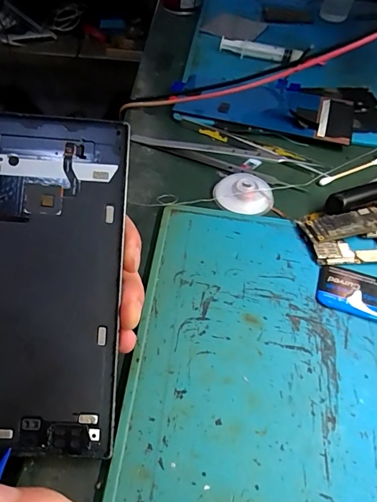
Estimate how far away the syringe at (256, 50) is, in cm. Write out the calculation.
Edge pixels: (219, 44), (299, 58)
Actual size ≈ 9.1 cm
Size in the image = √((299 − 219)² + (58 − 44)²) = 81 px
Focal length ≈ 370 px
Depth = focal length × actual size ÷ size in the image = 370 × 9.1 ÷ 81 = 41.6 cm
